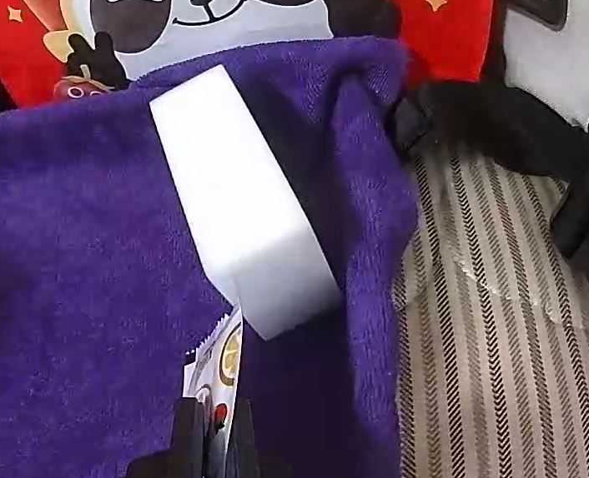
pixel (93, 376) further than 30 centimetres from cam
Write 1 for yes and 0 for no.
0
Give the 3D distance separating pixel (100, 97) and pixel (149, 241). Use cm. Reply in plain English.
Estimated: 6.8 centimetres.
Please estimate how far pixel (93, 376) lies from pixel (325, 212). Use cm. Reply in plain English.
That's roughly 10.0 centimetres.
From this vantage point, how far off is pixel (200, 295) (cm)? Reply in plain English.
Depth: 18.2 centimetres.
